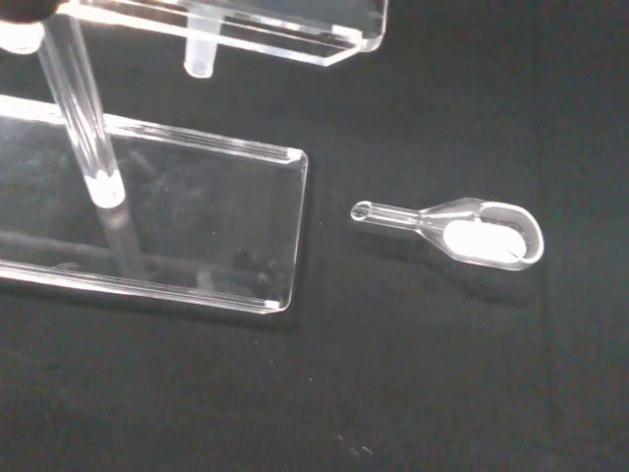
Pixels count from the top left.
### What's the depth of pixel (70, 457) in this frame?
about 26.4 centimeters

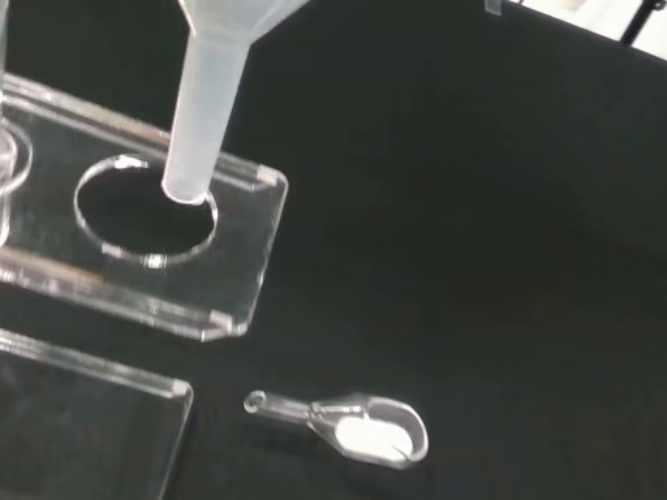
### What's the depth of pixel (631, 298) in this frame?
about 61.9 centimeters

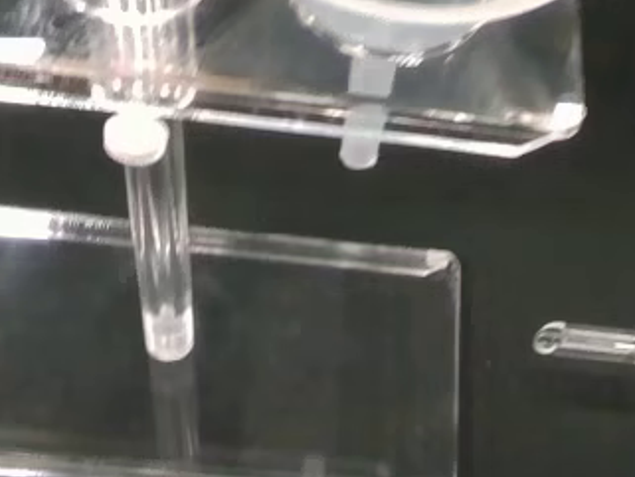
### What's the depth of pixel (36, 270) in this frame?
about 43.5 centimeters

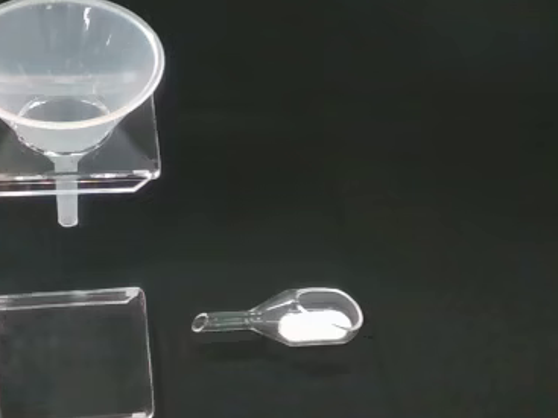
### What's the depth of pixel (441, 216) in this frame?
about 68.3 centimeters

